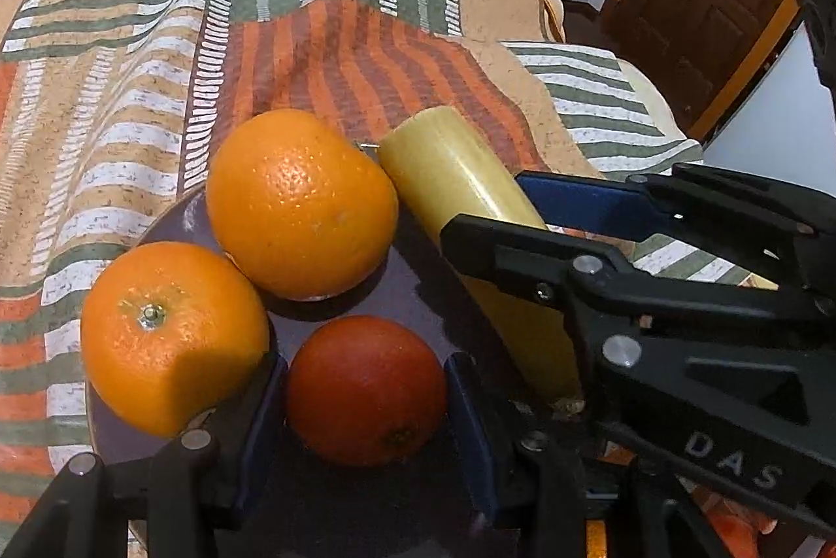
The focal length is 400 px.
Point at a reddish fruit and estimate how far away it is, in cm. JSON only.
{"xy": [366, 383], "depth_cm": 9.6}
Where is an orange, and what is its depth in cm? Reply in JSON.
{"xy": [300, 209], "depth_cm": 11.0}
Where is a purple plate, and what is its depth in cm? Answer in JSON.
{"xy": [340, 555], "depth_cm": 10.6}
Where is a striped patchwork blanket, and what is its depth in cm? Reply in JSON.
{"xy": [86, 91], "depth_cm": 19.8}
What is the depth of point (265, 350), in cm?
11.7
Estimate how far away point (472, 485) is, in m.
0.080
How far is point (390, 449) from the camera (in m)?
0.097
